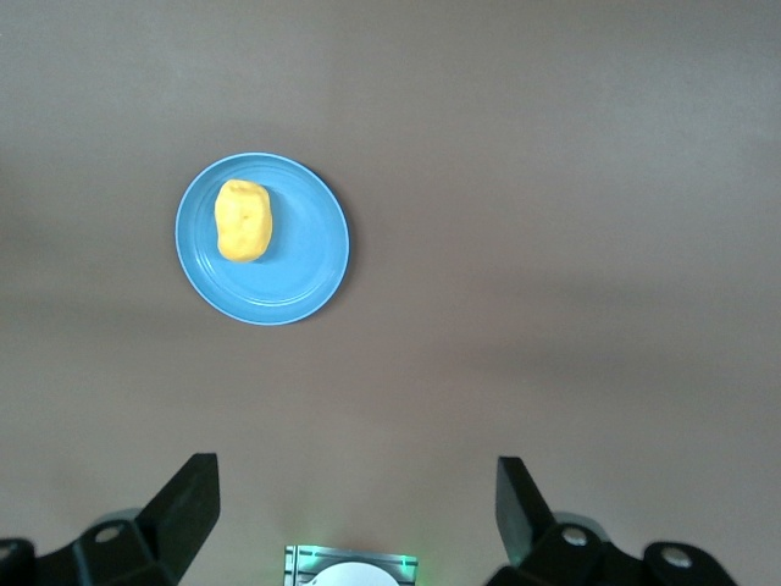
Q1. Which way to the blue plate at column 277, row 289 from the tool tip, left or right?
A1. left

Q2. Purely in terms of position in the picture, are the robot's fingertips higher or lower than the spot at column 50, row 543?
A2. higher

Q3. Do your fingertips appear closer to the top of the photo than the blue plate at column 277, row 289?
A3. no

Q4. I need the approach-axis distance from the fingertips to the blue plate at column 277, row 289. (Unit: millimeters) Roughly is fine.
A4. 412

